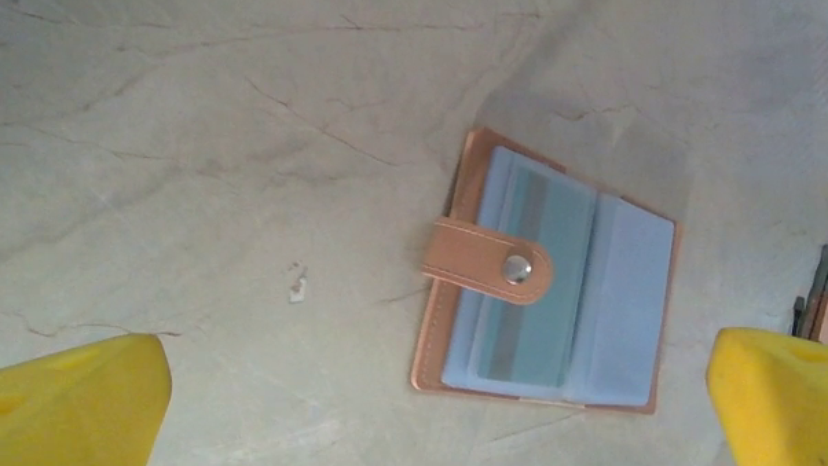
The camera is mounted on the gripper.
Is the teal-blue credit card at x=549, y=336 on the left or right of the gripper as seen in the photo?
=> From what I can see, right.
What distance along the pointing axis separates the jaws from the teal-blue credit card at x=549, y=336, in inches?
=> That'd be 4.1 in.
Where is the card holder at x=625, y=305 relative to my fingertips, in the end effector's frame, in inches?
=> The TCP reaches the card holder at x=625, y=305 after a tool-frame translation of 3.7 in to the right, 4.3 in down and 5.3 in forward.
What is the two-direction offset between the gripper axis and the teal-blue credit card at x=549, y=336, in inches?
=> You'd move 1.9 in to the right and 3.8 in down.
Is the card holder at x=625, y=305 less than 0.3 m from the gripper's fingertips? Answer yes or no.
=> yes
